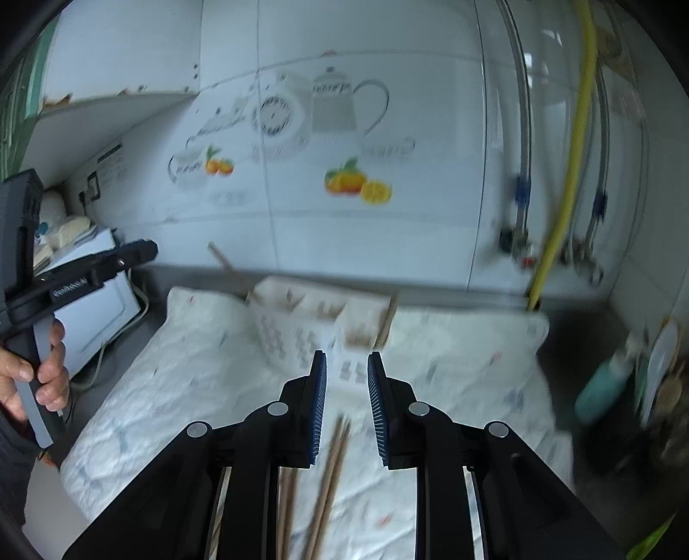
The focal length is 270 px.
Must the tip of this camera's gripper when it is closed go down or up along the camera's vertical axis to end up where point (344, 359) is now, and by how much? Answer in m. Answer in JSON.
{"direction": "down", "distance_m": 0.045}

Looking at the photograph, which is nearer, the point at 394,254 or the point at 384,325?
the point at 384,325

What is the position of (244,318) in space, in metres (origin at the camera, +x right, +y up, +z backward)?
(-0.194, -0.049, -0.498)

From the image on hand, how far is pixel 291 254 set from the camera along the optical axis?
450mm

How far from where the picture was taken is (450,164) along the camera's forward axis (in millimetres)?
311

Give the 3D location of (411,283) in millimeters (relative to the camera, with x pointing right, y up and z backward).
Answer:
(111, 16, -422)

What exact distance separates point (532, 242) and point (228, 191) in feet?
1.676

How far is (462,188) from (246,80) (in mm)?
372

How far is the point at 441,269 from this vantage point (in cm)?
39.7

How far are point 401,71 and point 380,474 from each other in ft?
1.684

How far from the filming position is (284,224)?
422 mm

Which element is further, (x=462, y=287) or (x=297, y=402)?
(x=462, y=287)

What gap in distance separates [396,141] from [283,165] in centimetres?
17.3

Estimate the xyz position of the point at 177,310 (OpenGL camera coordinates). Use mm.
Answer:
(-389, -39, -535)

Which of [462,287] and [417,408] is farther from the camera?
[462,287]

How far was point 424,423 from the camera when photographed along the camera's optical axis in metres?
0.071

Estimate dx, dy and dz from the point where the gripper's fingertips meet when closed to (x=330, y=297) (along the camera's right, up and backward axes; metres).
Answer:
(-0.019, 0.031, -0.231)

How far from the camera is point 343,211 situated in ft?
1.271

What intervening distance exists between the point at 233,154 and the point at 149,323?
482 mm

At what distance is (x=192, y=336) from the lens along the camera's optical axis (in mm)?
488

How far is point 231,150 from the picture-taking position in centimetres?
36.7

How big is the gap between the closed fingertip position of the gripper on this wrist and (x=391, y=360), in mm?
314

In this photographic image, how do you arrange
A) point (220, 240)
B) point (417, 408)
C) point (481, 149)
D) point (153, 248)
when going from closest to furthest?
point (417, 408)
point (153, 248)
point (481, 149)
point (220, 240)

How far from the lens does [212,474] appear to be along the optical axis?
2.10 inches

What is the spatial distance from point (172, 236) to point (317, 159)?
14.90 inches

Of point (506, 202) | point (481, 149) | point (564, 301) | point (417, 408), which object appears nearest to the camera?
point (417, 408)

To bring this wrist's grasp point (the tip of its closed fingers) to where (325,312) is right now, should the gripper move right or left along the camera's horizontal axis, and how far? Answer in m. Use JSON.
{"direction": "left", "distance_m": 0.026}
